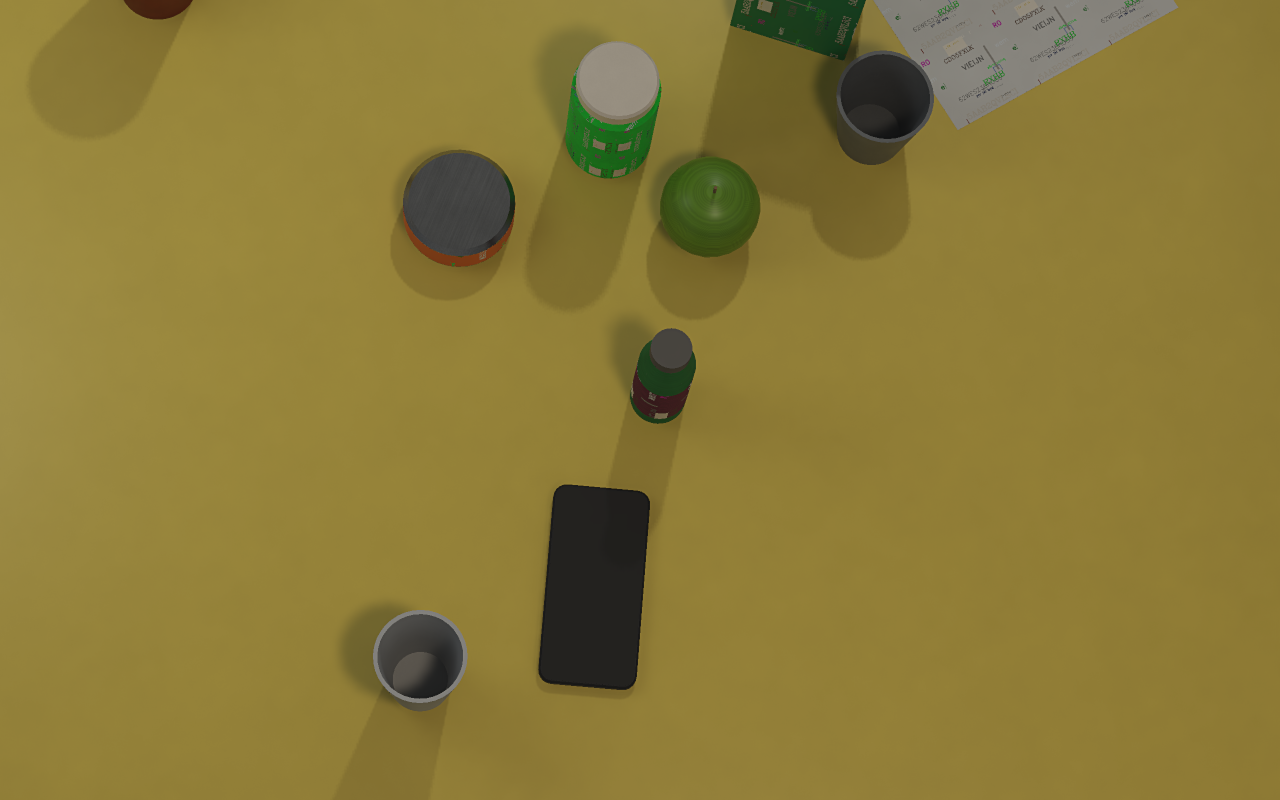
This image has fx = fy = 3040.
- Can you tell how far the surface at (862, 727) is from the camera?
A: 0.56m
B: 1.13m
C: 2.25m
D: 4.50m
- C
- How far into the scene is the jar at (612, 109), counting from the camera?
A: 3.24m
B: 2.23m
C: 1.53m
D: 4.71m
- B
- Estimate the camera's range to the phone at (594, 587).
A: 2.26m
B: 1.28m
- A
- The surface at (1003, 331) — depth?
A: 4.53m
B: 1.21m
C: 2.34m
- C
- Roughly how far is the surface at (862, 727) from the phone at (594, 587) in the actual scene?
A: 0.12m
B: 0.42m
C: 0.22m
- C
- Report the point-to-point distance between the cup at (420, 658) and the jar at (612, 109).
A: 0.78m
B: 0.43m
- B
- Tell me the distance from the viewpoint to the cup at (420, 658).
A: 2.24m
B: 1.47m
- A
